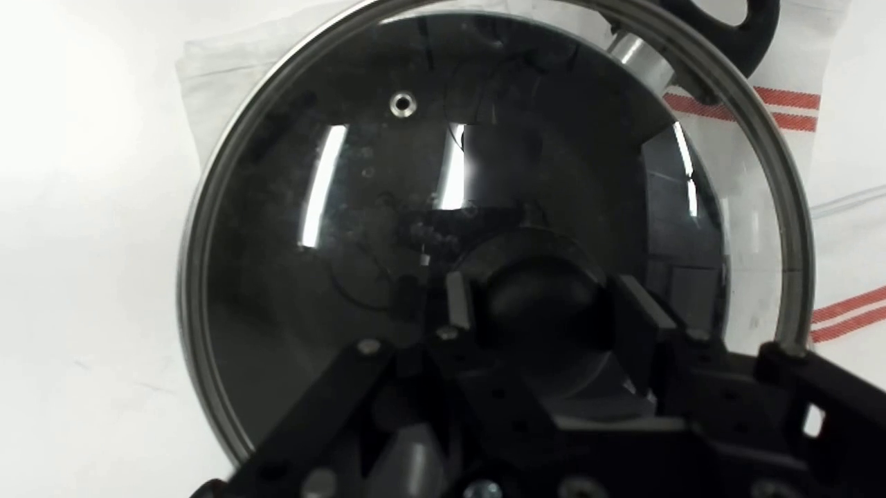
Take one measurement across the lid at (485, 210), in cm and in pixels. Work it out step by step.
Physical span ≈ 25.3 cm
Endpoints: (184, 244), (796, 176)
Span in pixels = sqrt((796 - 184)^2 + (244 - 176)^2) = 616 px
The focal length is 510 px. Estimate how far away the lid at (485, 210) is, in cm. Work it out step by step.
Distance from the camera = focal length * physical span / span in pixels = 510 * 25.3 / 616 = 20.9 cm
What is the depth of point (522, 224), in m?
0.21
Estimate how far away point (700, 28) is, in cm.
21.6
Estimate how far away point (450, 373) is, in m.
0.11
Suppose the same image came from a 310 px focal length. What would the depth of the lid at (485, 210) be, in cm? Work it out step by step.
Distance from the camera = focal length * physical span / span in pixels = 310 * 25.3 / 616 = 12.7 cm
